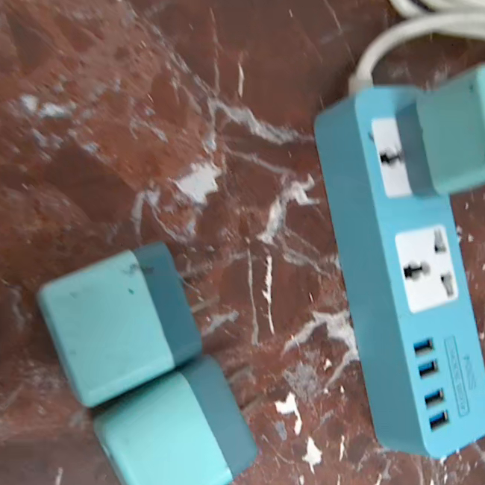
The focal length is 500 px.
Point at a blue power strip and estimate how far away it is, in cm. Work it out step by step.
Pixel: (410, 306)
Opposite edges: (346, 285), (461, 261)
Apparent size = √((461 − 346)² + (285 − 261)²) = 117 px
Actual size ≈ 5.6 cm
Depth = focal length × actual size / apparent size = 500 × 5.6 / 117 = 23.9 cm
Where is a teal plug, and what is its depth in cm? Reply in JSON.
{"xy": [469, 125], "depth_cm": 20.2}
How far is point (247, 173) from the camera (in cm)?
22.9
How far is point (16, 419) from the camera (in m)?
0.174
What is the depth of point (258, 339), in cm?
22.2
